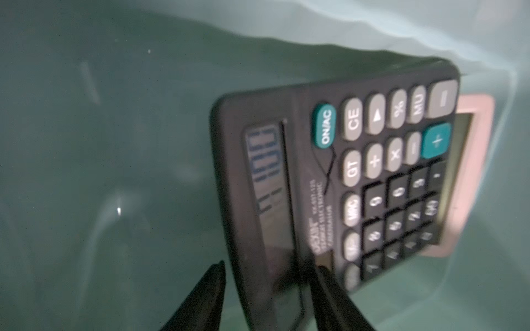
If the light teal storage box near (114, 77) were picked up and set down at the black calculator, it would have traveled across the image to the right.
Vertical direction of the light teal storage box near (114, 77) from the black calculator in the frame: up
